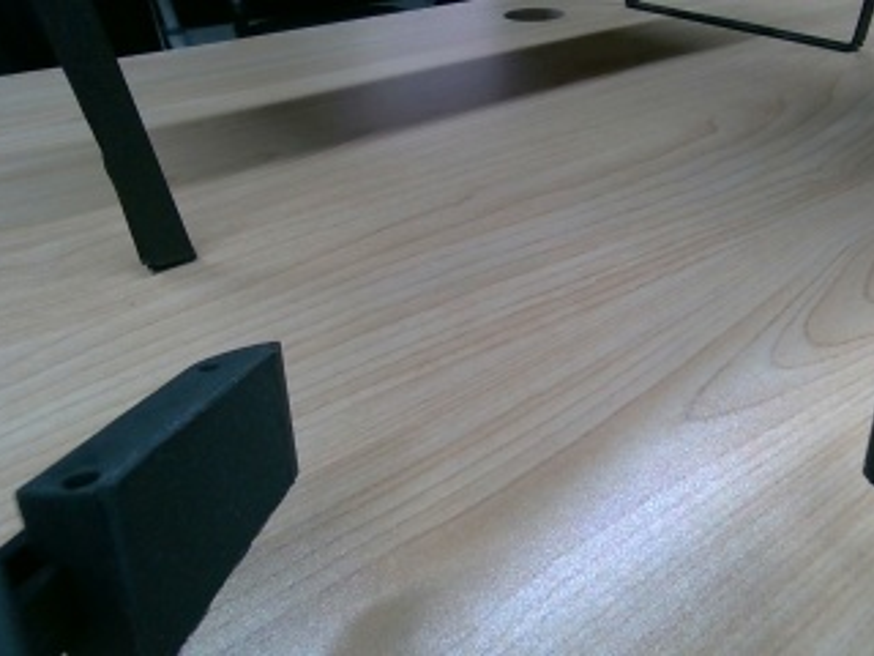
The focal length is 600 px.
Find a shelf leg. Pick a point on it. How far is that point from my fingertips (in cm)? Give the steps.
Where the fingertips would meet: pixel (569, 367), depth ≈ 11.4 cm
Shelf leg: pixel (124, 151), depth ≈ 25.4 cm
Ahead = object depth − fingertip depth = 25.4 − 11.4 = 14.0 cm
Right of the fingertips ≈ -18.0 cm
Down from the fingertips ≈ -8.4 cm
Distance = √(ahead² + right² + down²) = √(14.0² + (-18.0)² + (-8.4)²) = 24.3 cm
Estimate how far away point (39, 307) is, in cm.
26.6
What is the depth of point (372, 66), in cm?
54.8
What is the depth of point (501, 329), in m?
0.245
